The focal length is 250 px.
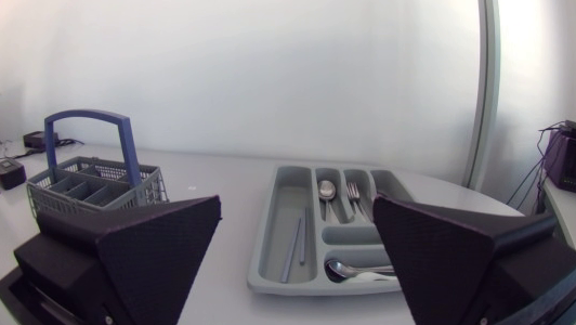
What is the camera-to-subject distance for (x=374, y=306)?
0.26 m

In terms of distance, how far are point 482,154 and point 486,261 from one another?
0.73 m

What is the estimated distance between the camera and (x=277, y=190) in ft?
1.76

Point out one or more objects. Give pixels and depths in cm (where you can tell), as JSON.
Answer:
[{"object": "organizer", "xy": [272, 232]}, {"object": "basket", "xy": [94, 182], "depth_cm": 28.1}]

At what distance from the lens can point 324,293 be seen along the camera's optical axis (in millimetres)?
253

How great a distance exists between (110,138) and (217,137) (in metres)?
0.49

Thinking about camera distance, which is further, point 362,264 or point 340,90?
point 340,90

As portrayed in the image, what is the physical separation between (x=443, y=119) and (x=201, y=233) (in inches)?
36.68

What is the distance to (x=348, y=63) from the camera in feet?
2.38

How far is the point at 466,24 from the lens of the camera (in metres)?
0.65

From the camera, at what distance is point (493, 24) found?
1.399 ft

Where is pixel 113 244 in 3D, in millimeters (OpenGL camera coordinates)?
(-39, -19, -43)

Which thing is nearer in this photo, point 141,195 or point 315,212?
point 141,195

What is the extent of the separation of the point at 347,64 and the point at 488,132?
0.49 metres

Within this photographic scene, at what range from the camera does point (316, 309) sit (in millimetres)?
258

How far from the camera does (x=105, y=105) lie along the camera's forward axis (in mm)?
783

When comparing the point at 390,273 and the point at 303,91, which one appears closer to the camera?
the point at 390,273

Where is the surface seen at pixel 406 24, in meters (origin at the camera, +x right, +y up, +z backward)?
(0.403, 0.464, -0.672)
